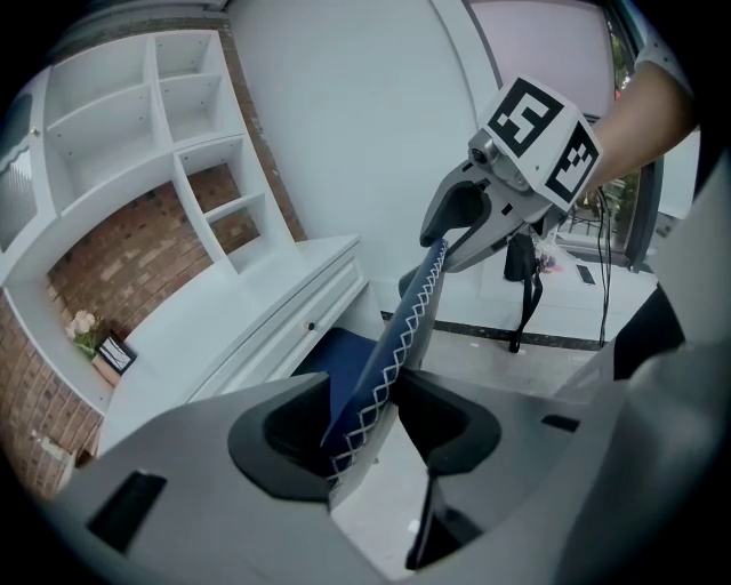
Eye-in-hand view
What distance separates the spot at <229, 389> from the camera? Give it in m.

The camera is 0.248 meters from the spot at <229, 389>.

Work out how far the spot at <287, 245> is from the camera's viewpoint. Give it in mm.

I'd estimate 725 millimeters.

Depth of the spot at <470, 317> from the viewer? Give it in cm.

About 87.0 centimeters from the camera.

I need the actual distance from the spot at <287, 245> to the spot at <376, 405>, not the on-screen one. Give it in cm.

It comes to 77.1 centimeters.

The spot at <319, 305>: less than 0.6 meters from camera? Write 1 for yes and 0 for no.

1

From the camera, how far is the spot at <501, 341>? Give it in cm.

That's 81.7 centimeters.

